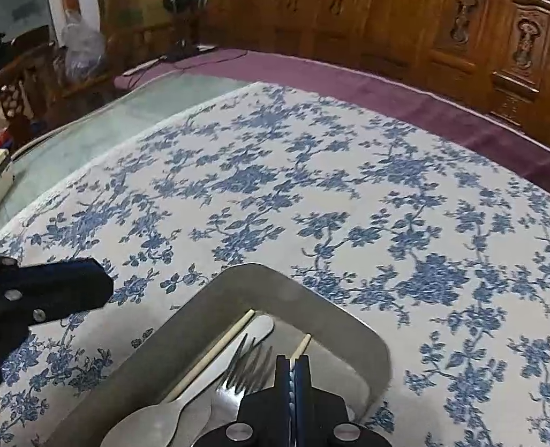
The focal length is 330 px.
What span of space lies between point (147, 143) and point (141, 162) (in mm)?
59

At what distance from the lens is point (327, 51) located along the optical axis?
1180mm

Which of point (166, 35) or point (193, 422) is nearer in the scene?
point (193, 422)

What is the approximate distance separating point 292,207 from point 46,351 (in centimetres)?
27.4

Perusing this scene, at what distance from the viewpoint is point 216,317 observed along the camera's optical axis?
21.7 cm

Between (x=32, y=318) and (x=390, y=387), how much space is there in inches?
8.26

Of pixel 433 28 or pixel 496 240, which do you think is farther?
pixel 433 28

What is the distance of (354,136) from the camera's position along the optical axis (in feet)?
1.474

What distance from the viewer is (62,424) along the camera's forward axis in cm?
12.9

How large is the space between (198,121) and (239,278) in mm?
383

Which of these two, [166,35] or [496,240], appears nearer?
[496,240]

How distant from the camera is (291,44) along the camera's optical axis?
1278mm

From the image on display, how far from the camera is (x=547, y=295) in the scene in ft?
0.770

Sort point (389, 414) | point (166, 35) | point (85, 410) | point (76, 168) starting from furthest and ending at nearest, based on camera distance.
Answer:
point (166, 35) → point (76, 168) → point (389, 414) → point (85, 410)

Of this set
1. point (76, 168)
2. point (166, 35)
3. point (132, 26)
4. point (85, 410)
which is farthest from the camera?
point (166, 35)

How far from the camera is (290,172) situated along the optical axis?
1.258 feet

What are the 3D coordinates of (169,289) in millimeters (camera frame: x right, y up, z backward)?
(-90, -53, -265)

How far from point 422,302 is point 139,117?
22.68 inches

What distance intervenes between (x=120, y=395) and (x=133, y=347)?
6.3 cm

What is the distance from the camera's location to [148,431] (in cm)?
17.0

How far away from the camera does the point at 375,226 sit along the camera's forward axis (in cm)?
31.0

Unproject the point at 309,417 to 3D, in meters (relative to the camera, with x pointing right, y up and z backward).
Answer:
(0.010, -0.054, -0.081)

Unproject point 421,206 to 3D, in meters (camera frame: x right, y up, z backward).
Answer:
(0.157, 0.023, -0.332)
